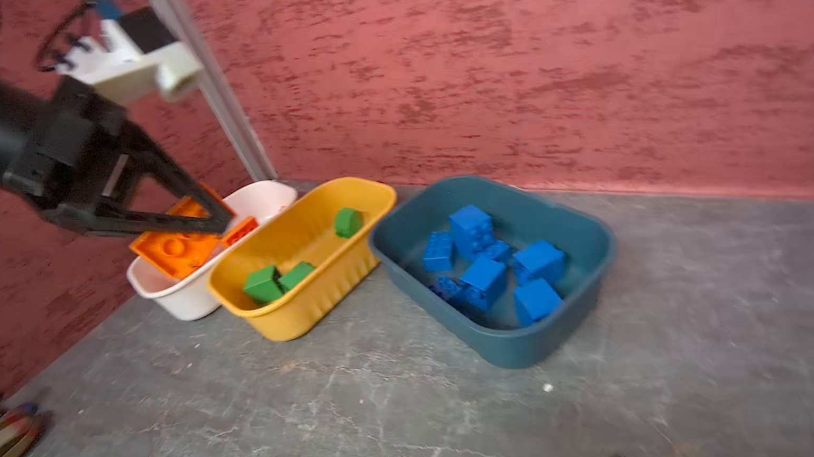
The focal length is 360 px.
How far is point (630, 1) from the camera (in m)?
0.354
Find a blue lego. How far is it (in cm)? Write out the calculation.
Location: (537, 301)
Opposite edges: (515, 310), (555, 290)
Apparent size = sqrt((555 - 515)^2 + (310 - 290)^2) = 45 px
True size: about 3.9 cm
Depth = focal length * true size / apparent size = 360 * 3.9 / 45 = 31.2 cm
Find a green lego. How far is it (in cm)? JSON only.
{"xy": [350, 219], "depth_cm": 52.9}
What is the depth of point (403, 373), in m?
0.351
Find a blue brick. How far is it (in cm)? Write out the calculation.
Location: (484, 279)
Opposite edges: (468, 302), (500, 262)
Apparent size = sqrt((500 - 468)^2 + (302 - 262)^2) = 51 px
True size: about 5.2 cm
Depth = focal length * true size / apparent size = 360 * 5.2 / 51 = 36.7 cm
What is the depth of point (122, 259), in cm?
62.3
